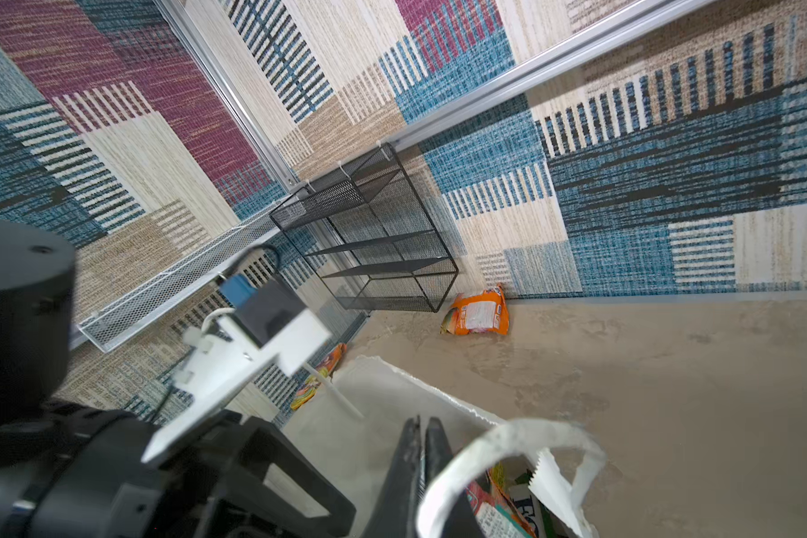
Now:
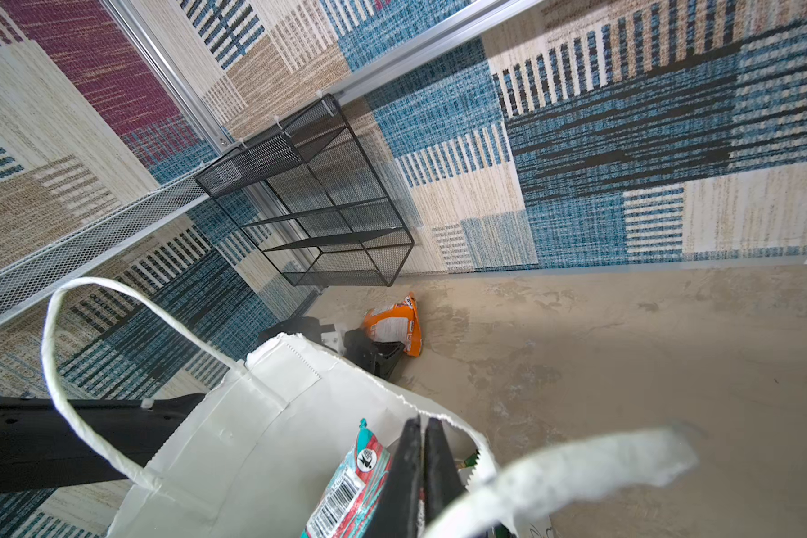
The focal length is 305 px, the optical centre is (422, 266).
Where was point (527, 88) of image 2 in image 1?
[568, 131]
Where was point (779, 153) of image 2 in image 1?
out of view
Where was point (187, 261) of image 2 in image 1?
[258, 285]
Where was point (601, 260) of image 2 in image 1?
[648, 290]
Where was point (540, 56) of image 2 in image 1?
[580, 105]
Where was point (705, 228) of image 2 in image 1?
[759, 259]
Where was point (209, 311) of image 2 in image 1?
hidden
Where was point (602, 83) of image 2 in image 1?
[642, 126]
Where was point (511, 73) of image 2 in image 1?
[553, 119]
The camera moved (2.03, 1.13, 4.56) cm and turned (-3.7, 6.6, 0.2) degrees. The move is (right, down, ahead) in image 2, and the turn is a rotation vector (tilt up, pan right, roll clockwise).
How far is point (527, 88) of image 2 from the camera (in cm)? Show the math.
Same point in image 1: (568, 131)
Lens distortion: small, but non-square pixels can throw off triangulation
Depth by eye ≈ 41.8 cm
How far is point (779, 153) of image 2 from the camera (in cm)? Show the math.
Same point in image 1: out of view, so can't triangulate
Depth by eye ≈ 35.3 cm
